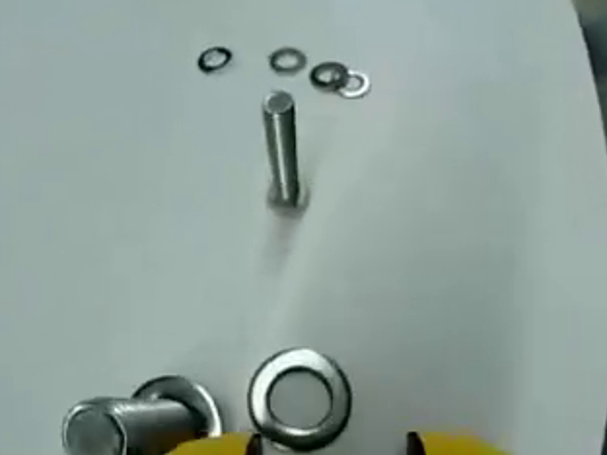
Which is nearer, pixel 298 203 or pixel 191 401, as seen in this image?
pixel 191 401

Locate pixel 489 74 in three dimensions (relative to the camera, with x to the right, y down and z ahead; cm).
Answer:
(10.2, -8.7, 20.3)

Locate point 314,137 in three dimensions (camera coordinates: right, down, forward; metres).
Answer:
(0.005, -0.041, 0.185)

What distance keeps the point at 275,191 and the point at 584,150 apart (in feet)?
0.544

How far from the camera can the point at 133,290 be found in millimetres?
157

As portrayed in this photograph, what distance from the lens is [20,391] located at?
0.456 ft

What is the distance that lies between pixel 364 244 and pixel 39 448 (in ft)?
0.542

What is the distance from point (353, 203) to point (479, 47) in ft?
0.441

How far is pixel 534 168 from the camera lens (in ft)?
0.584

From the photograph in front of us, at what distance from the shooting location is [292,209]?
17.0 cm

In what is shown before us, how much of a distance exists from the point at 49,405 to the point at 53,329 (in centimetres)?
3.3

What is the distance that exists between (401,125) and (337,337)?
103 millimetres

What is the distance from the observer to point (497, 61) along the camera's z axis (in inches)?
8.19

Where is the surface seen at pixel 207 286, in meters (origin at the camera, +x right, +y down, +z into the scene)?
(-0.038, 0.023, 0.158)

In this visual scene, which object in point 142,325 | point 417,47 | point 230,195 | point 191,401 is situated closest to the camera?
point 191,401

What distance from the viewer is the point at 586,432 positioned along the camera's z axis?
0.418 ft

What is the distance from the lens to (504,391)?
0.453 feet

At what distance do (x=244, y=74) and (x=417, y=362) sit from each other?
0.524 feet

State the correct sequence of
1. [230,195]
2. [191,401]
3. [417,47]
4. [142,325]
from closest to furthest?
[191,401]
[142,325]
[230,195]
[417,47]

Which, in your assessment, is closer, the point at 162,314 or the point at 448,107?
the point at 162,314

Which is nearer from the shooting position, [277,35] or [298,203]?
[298,203]

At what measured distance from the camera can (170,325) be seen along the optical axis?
15.2cm

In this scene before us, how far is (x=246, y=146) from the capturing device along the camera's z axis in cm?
18.4
